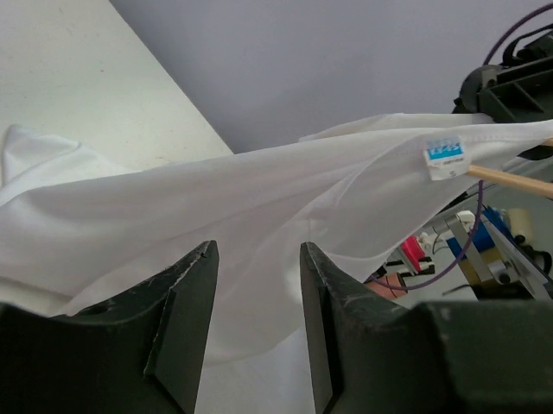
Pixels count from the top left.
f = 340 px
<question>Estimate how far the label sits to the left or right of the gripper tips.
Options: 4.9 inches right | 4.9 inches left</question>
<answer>4.9 inches right</answer>
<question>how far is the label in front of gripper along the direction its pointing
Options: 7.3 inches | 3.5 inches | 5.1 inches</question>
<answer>3.5 inches</answer>
